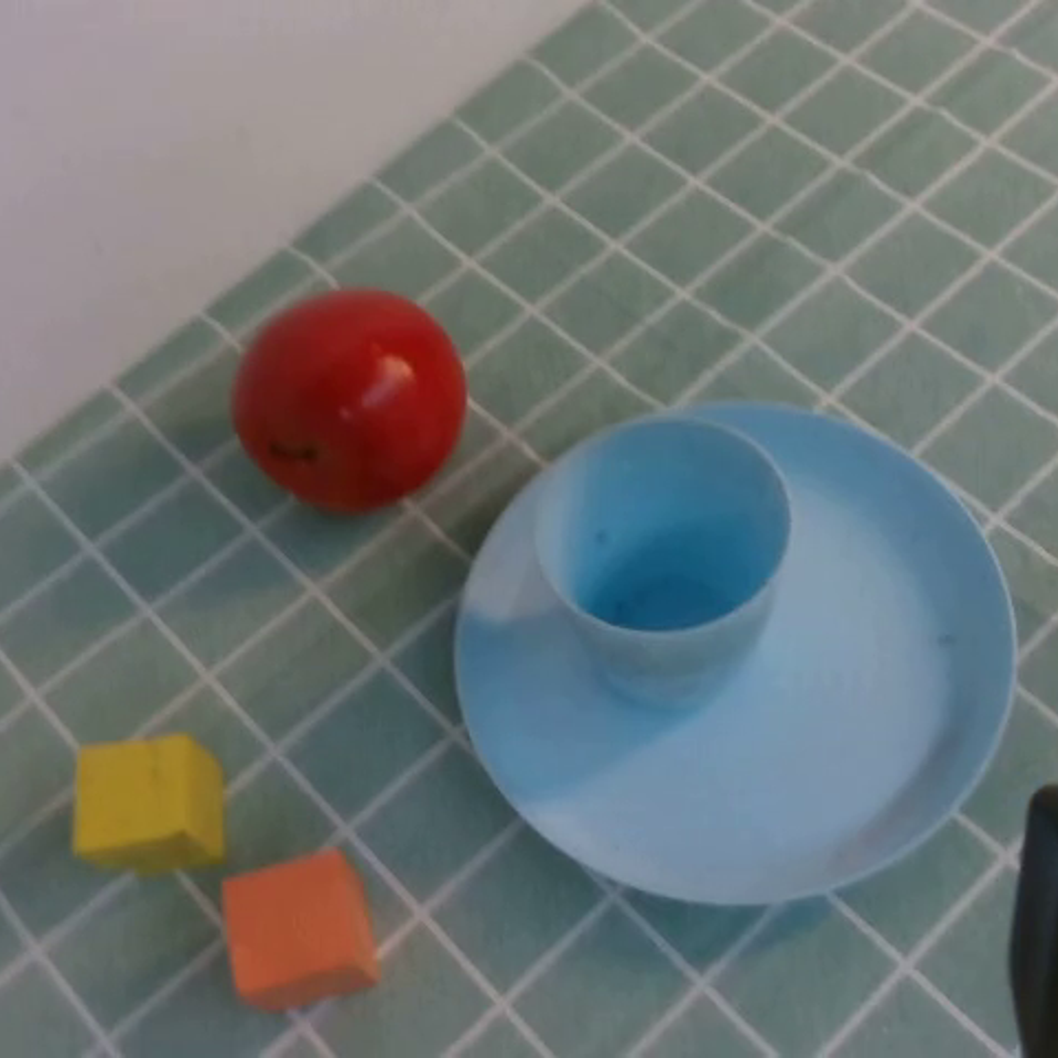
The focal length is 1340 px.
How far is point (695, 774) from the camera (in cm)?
44.6
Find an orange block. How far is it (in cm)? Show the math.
Pixel: (298, 929)
Opposite edges: (227, 949), (369, 914)
Size in pixels = √((369 - 227)² + (949 - 914)²) = 146 px
Real size ≈ 4.2 cm
Distance = focal length · real size / size in pixels = 1340 · 4.2 / 146 = 38.5 cm
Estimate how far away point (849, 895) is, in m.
0.423
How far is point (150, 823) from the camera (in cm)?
41.5
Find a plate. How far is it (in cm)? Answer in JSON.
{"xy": [865, 686], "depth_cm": 45.7}
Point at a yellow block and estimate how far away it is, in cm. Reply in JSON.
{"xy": [150, 801], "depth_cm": 41.8}
